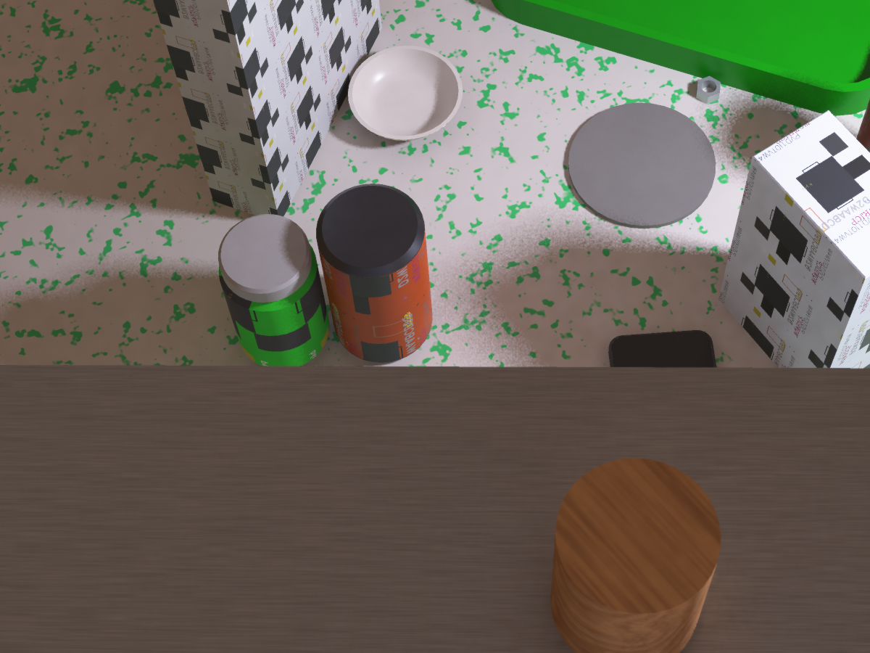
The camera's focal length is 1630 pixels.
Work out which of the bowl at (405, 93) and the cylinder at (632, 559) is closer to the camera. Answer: Should be the cylinder.
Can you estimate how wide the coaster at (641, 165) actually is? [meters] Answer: About 0.101m.
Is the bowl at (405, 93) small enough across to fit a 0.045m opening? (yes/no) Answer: no
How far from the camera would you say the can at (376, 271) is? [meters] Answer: Approximately 0.968m.
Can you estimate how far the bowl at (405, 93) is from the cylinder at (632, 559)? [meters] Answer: 0.773m or so.
